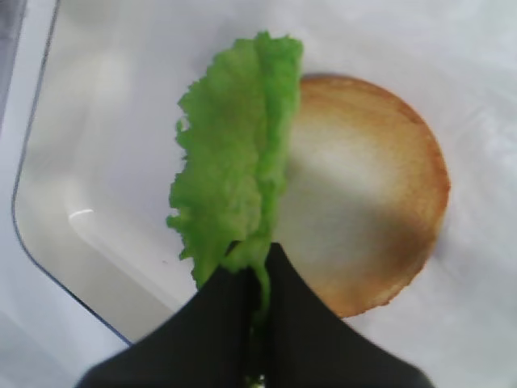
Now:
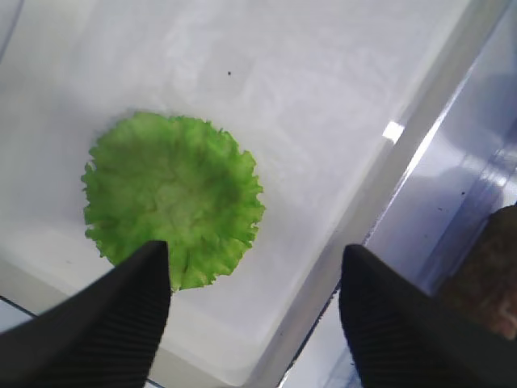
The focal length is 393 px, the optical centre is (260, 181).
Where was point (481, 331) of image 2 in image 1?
on the gripper
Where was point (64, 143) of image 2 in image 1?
[152, 93]
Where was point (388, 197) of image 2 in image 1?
out of view
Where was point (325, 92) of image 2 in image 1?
out of view
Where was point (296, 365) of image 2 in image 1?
out of view
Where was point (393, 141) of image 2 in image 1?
out of view
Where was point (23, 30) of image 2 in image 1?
out of view
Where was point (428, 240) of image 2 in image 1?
out of view
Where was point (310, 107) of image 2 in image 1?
out of view
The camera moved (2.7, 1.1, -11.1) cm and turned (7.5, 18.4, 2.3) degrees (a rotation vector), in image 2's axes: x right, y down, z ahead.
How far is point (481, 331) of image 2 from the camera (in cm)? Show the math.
Match in image 1: it moves with the camera, so can't triangulate
Depth by eye ≈ 7.3 cm
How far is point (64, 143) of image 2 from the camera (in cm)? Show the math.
Match in image 1: (152, 93)
Lens distortion: small
Corrected for the turn = (152, 93) rotated by (-7.5, -18.4, -2.3) degrees = (-2, 144)
Disparity in x = -2 - 64 = -66 px
Pixels from centre = -2 - 260 = -262 px
Depth = (focal length * move right - pixels from centre * move ahead) / disparity = (393 * 2.7 - (-262) * (-11.1)) / (-66) = (1061.1 - 2908.2) / (-66) = -1847.1 / (-66) = 28.0 cm
